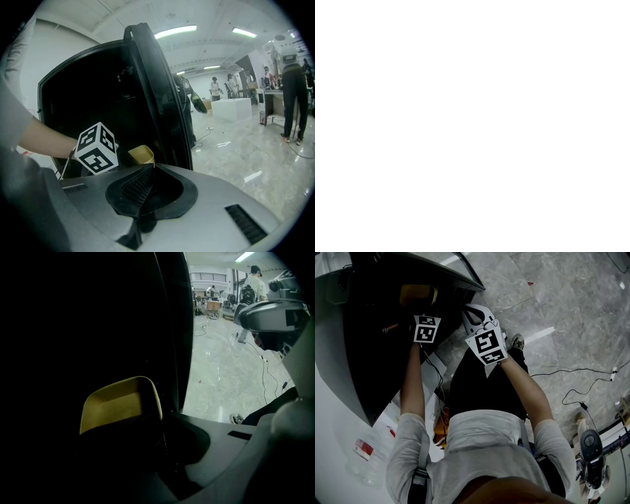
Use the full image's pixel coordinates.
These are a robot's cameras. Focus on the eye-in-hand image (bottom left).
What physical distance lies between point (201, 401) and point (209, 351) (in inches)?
33.43

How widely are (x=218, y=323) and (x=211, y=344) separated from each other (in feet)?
5.478

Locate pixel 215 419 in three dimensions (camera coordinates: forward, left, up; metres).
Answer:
(0.490, -0.484, -0.362)

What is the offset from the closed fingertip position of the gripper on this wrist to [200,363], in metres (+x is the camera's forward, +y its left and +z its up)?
(0.788, -0.555, 0.230)

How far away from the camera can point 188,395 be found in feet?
2.276

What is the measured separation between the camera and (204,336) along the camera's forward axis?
4.289 ft

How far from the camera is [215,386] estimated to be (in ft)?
2.162

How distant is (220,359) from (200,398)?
691 mm

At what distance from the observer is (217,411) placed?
0.516 metres

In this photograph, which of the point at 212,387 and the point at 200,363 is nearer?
the point at 212,387

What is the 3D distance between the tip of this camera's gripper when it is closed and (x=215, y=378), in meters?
0.884

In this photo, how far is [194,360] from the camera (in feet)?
3.139

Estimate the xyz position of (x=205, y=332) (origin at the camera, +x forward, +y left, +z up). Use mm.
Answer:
(1412, -1125, 1043)

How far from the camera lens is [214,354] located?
93.0cm

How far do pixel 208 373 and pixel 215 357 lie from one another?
36.0cm

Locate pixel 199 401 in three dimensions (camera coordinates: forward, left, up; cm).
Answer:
(62.5, -38.9, -23.1)

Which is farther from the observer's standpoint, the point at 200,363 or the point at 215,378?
the point at 200,363

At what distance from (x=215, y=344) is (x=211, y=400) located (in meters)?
1.064

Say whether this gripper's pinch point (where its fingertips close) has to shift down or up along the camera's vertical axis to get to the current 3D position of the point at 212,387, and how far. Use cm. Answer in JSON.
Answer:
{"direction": "down", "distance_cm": 5.4}

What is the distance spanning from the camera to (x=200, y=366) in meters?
0.863

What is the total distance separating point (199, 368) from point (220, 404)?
48.4 centimetres

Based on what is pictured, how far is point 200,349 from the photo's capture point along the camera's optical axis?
1.072 meters

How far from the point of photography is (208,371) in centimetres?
79.5
